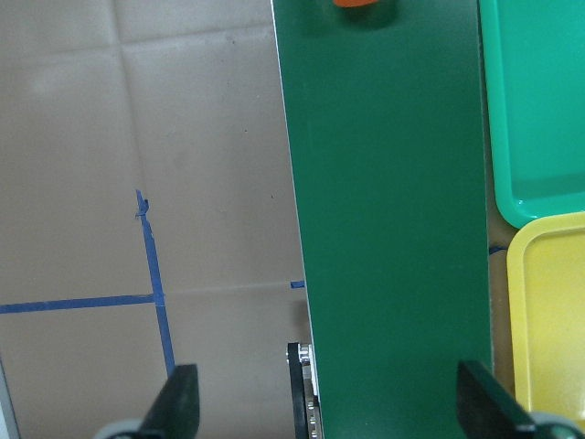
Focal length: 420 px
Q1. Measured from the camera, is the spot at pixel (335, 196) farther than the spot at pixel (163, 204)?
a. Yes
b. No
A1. b.

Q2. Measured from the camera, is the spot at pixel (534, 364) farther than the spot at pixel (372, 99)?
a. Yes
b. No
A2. a.

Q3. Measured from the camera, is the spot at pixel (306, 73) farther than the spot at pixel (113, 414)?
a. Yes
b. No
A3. b.

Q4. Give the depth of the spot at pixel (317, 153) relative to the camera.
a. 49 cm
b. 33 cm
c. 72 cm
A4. b.

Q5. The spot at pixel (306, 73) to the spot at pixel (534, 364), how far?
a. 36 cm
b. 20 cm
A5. a.

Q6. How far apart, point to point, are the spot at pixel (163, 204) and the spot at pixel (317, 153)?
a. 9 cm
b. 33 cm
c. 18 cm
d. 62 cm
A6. c.

